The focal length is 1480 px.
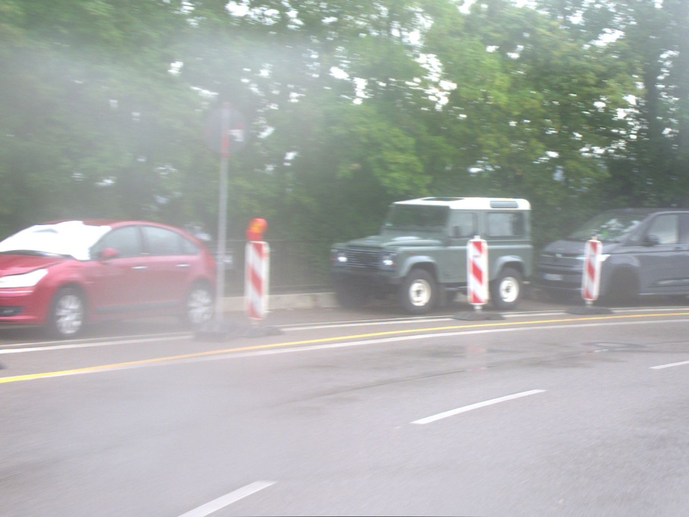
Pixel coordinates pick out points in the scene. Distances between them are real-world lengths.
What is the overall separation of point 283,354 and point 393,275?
726 cm

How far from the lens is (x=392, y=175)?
2690cm

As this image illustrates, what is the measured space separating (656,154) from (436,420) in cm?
2622

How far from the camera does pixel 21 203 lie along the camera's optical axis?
23.2 m

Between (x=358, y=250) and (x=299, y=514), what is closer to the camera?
(x=299, y=514)

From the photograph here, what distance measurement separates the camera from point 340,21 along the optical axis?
108 ft

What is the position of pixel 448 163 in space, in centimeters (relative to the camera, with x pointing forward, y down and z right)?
(3197, -206, 227)

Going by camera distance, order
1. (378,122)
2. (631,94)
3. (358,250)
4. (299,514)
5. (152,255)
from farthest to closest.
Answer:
(631,94), (378,122), (358,250), (152,255), (299,514)

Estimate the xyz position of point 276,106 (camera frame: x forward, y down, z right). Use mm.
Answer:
(29698, -3044, -1375)

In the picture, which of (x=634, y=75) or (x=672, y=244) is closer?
(x=672, y=244)

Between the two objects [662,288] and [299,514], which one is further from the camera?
[662,288]

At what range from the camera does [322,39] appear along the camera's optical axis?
103ft

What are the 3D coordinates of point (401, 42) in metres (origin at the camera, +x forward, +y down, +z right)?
(28.08, -4.09, 1.08)

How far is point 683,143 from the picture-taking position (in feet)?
111

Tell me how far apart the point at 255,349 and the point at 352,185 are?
12437 mm

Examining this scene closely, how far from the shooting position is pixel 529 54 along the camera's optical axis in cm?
3582

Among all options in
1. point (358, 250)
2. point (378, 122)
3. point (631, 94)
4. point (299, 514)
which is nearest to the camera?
point (299, 514)

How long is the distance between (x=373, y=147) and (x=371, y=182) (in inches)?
92.2

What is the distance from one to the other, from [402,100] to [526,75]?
8.56 ft

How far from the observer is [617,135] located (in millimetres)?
37393

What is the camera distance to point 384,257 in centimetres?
2473

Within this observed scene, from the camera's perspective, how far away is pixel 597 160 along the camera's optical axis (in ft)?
123

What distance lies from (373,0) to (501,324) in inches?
364
